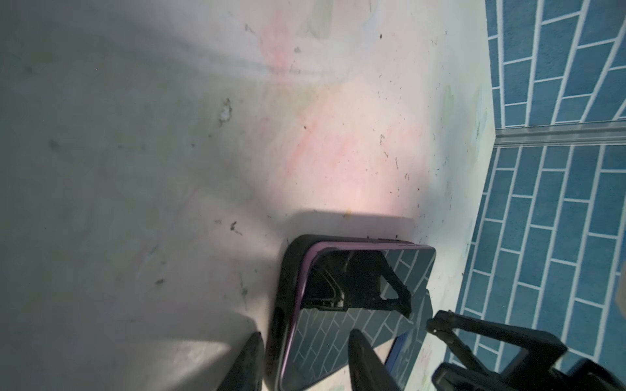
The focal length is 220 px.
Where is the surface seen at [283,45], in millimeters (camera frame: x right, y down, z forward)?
(-8, -60, 84)

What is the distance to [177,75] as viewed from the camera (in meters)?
0.062

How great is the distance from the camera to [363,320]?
5.04 inches

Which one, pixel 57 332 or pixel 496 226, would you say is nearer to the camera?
pixel 57 332

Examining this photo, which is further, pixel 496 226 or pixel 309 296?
pixel 496 226

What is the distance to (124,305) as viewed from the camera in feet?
0.200

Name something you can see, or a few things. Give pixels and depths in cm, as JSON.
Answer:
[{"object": "black phone case", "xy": [288, 287], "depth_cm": 9.3}]

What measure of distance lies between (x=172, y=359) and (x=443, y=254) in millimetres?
360

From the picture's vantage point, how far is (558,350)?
140 millimetres

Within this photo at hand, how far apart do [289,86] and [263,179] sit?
1.45 inches

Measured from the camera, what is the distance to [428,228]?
25.1 cm

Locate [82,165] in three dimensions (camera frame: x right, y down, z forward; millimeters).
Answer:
(-52, -11, 51)

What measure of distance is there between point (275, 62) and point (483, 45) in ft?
1.190

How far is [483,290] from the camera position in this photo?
0.534 meters

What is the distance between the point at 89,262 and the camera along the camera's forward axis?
0.180ft

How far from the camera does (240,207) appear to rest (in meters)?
0.081

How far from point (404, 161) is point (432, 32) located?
10.1 cm

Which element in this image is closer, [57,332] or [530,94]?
[57,332]
